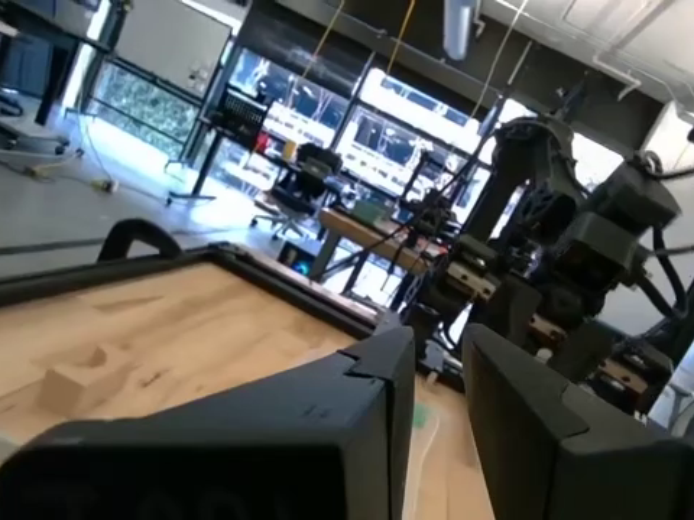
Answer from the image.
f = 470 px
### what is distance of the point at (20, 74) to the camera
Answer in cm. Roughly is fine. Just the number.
380

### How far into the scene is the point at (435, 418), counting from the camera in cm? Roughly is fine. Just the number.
63

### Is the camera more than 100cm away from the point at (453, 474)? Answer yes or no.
No

